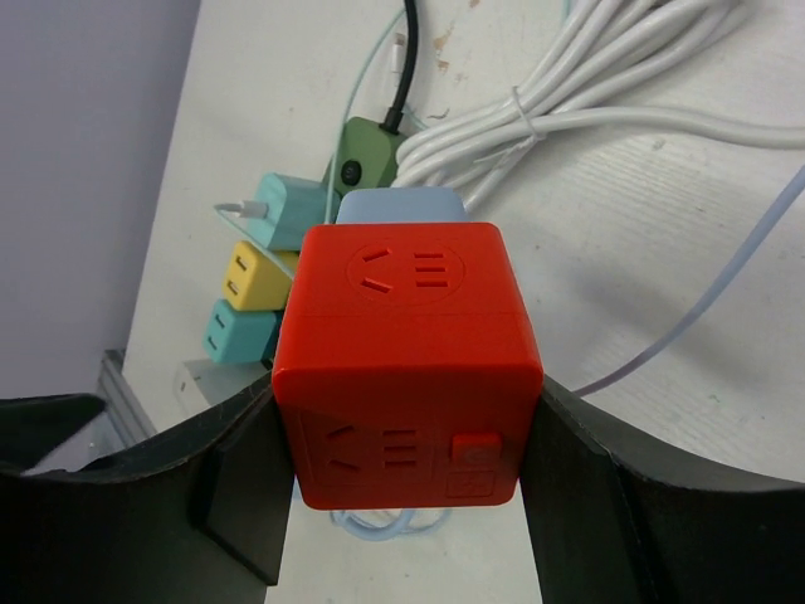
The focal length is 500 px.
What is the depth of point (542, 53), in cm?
25.0
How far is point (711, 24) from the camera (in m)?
0.191
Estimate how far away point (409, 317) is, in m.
0.114
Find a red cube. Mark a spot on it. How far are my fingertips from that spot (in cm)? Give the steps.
Where the fingertips would meet: pixel (407, 369), depth ≈ 14.9 cm
Red cube: pixel (409, 365), depth ≈ 10.4 cm
Ahead = object depth - fingertip depth = 10.4 - 14.9 = -4.5 cm
Right of the fingertips ≈ 0.1 cm
Down from the fingertips ≈ -0.6 cm
Distance = sqrt(ahead^2 + right^2 + down^2) = sqrt((-4.5)^2 + 0.1^2 + (-0.6)^2) = 4.5 cm
